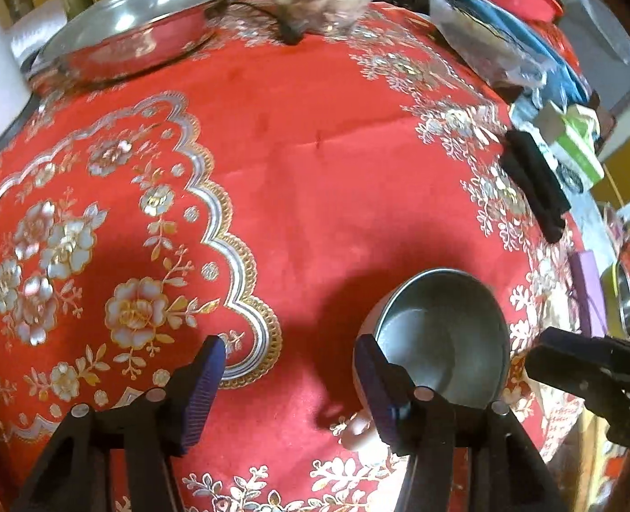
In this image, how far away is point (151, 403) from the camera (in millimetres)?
65

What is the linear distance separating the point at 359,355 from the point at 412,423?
4.2 centimetres

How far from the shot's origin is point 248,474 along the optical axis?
0.13 meters

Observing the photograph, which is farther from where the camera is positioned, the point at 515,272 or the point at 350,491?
the point at 515,272

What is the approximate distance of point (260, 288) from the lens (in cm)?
17.2

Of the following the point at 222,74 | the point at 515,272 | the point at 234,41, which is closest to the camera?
the point at 515,272

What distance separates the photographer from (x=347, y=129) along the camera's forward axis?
23.2 centimetres

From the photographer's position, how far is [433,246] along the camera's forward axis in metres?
0.21

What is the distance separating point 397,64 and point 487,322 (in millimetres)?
338

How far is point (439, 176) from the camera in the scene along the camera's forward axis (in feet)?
0.77

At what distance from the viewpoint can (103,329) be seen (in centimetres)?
14.1

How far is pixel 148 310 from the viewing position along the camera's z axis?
0.15m

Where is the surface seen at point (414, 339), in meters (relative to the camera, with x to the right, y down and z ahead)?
(0.067, 0.054, 0.169)

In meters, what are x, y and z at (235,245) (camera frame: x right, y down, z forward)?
(-0.053, -0.007, 0.178)

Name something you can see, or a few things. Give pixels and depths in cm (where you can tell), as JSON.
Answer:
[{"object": "small bowl", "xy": [442, 329], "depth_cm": 17.1}, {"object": "lidded steel pan", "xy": [124, 38]}, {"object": "red flowered tablecloth", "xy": [303, 164], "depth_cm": 20.9}, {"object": "black folded cloth", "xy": [536, 186]}]

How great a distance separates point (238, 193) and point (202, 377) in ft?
0.46

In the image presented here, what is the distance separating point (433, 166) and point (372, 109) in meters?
0.08
